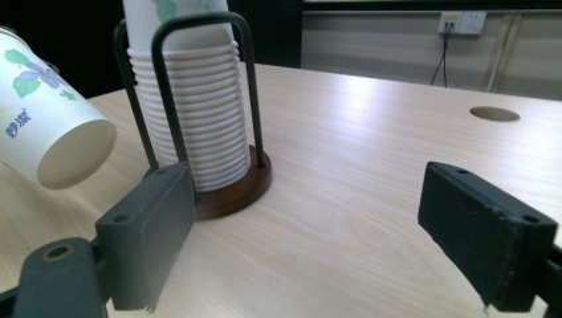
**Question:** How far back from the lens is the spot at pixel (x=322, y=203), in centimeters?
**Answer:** Estimated at 21.2 centimeters.

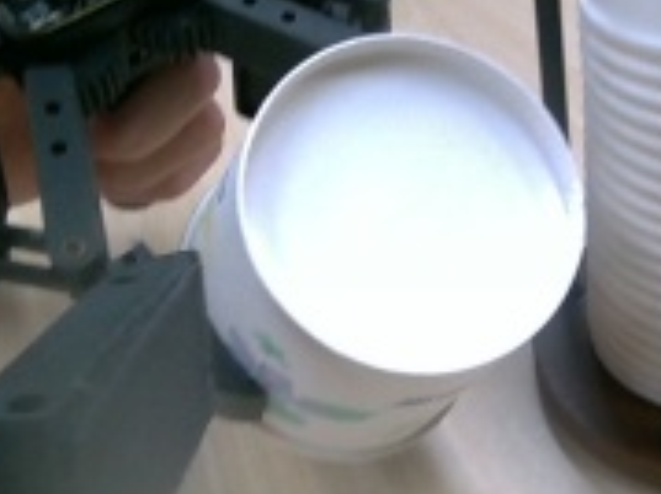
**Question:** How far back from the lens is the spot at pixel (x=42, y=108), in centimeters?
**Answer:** Estimated at 17.5 centimeters.

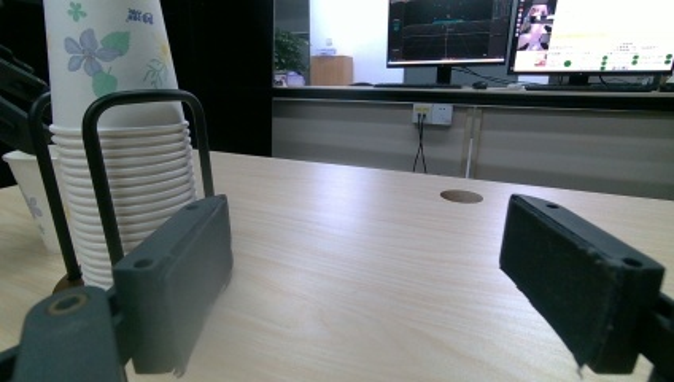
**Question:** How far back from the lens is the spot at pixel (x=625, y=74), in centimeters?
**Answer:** Estimated at 106.7 centimeters.

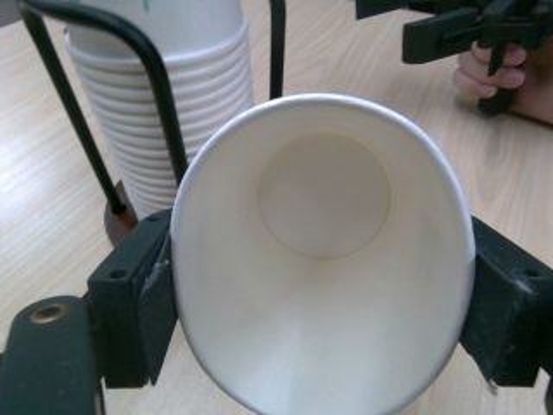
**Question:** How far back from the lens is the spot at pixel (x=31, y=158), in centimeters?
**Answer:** Estimated at 25.9 centimeters.

